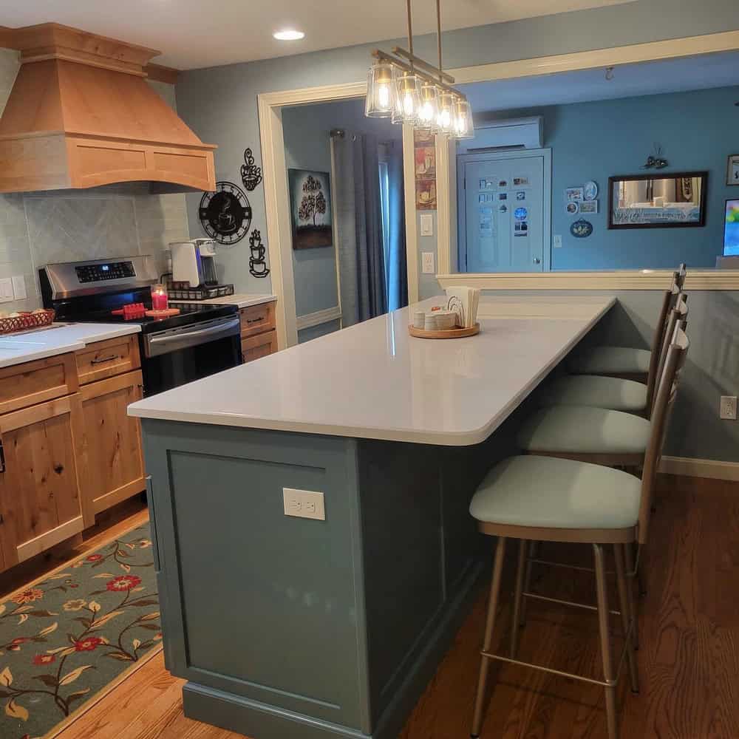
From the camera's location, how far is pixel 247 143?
175 inches

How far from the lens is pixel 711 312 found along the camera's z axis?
3.54m

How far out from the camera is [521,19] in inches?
143

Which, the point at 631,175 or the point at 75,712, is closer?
the point at 75,712

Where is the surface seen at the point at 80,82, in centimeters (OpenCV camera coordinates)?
(-143, -142, 354)

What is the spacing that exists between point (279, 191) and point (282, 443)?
10.1ft

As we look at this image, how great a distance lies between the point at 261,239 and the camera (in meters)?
4.52

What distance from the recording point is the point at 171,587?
1945 mm

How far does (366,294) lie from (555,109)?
9.92ft

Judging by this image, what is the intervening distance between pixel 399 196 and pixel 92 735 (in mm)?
5256

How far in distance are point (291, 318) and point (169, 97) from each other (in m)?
1.60

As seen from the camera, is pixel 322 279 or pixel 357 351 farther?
pixel 322 279

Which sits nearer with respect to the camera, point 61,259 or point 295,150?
point 61,259

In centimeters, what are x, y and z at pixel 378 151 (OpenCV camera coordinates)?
(8, -187, 612)

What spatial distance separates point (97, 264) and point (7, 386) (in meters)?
1.42

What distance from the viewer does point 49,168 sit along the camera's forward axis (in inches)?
132

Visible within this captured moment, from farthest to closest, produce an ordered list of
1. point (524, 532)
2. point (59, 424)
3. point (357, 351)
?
1. point (59, 424)
2. point (357, 351)
3. point (524, 532)

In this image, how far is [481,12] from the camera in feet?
11.4

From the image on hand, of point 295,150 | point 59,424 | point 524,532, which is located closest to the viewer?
point 524,532

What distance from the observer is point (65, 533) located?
119 inches

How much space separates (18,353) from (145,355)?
74 cm

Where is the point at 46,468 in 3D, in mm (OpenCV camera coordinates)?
(-1323, 405, 2928)

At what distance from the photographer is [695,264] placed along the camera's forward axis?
685 cm
